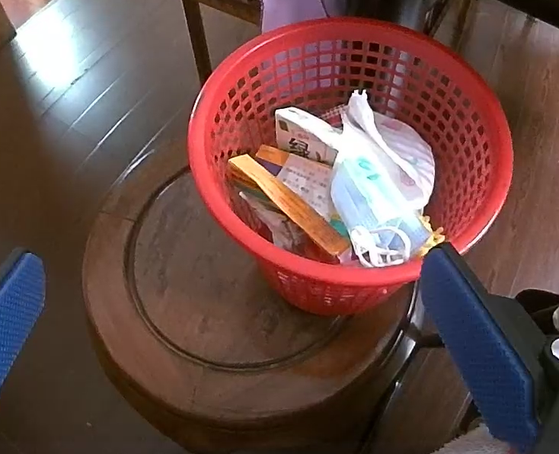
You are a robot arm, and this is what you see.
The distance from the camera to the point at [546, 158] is 0.91 metres.
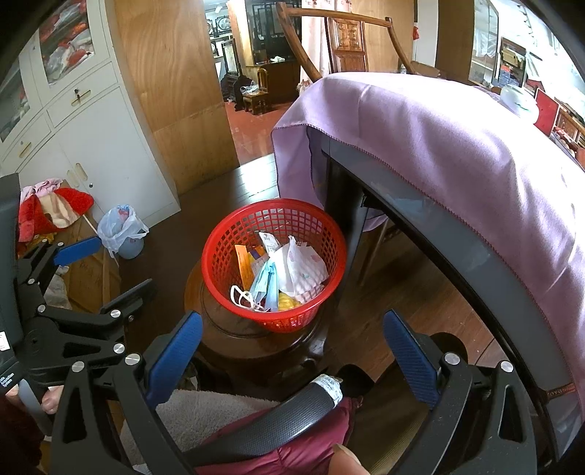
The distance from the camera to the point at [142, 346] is 0.74 metres.
